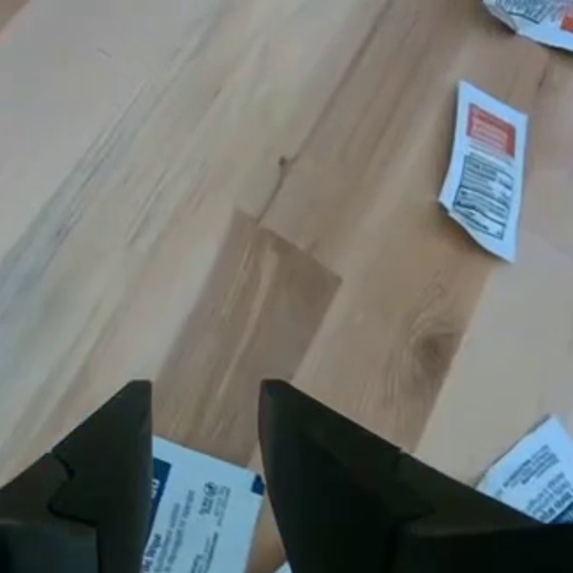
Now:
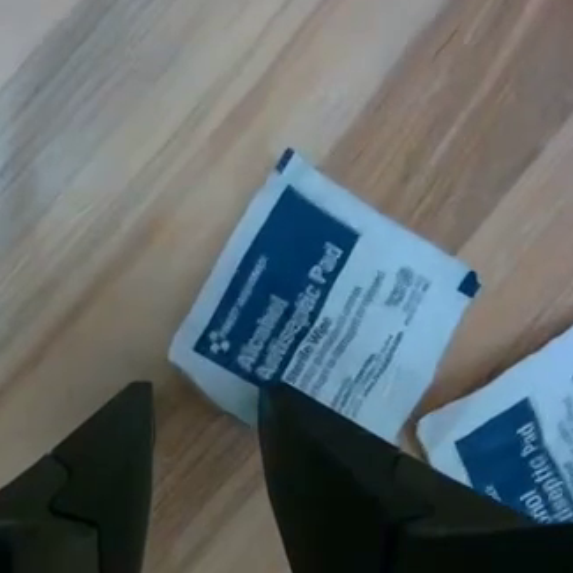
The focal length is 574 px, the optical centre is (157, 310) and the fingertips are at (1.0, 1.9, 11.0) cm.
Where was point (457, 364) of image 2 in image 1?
[264, 549]
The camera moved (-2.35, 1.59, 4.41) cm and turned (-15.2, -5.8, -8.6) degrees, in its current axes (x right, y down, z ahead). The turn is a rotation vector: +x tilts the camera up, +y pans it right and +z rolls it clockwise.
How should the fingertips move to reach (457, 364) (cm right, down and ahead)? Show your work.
Same point in image 1: (264, 549)
Lens distortion: small
Corrected for the turn = (264, 549) rotated by (15.2, 5.8, 8.6) degrees = (291, 404)
Shift in x = 291 − 457 = -166 px
Pixels from centre = 291 − 157 = 134 px
Depth = (focal length × move right − pixels from centre × move ahead) ÷ shift = (574 × (-2.35) − 134 × 4.41) ÷ (-166) = (-1348.9 − 590.94) ÷ (-166) = -1939.84 ÷ (-166) = 11.7 cm
Right of the camera = (x − centre x) × depth ÷ focal length = (457 − 157) × 11.7 ÷ 574 = 6.1 cm
Down from the camera = (y − centre y) × depth ÷ focal length = (364 − 310) × 11.7 ÷ 574 = 1.1 cm
From the fingertips = (right, down, depth) − fingertips = (6.1, 1.1, 11.7) − (1.0, 1.9, 11.0) = (5.1, -0.8, 0.7) cm
If I closed now, would that point be between the fingertips? no
